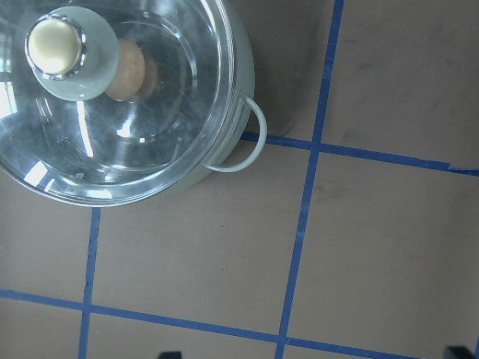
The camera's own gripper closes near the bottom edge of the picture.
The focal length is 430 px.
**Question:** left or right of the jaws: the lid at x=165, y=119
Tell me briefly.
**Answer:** The lid at x=165, y=119 is positioned to the gripper's left.

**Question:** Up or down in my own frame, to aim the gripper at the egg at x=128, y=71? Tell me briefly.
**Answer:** It's up in the gripper's frame.

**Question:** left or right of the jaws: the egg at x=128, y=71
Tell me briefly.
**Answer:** The egg at x=128, y=71 is positioned to the gripper's left.

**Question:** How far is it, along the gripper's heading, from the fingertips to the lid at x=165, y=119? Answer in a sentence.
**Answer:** Moving straight along its axis, the tool tip reaches the level of the lid at x=165, y=119 after 10.6in.

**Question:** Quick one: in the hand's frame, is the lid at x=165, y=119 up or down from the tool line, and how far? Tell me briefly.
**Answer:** Move the gripper 4.5in up.

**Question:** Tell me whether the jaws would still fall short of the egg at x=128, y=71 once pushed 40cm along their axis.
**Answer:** no

